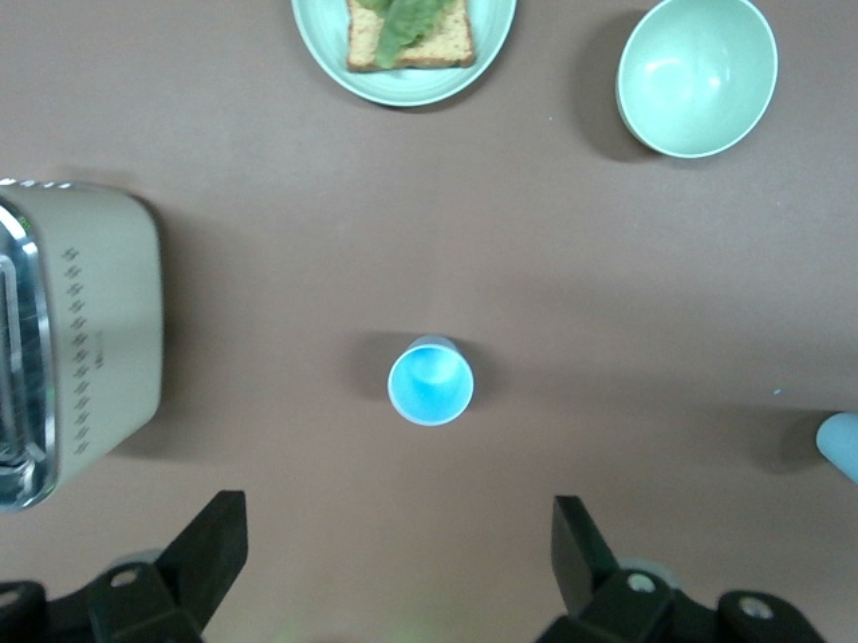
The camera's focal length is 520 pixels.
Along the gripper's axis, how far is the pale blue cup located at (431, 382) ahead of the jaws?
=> 391 millimeters
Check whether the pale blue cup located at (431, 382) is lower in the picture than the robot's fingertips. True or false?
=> false
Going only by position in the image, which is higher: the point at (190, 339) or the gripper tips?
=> the point at (190, 339)
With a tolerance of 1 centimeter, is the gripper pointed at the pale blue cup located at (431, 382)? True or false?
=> false
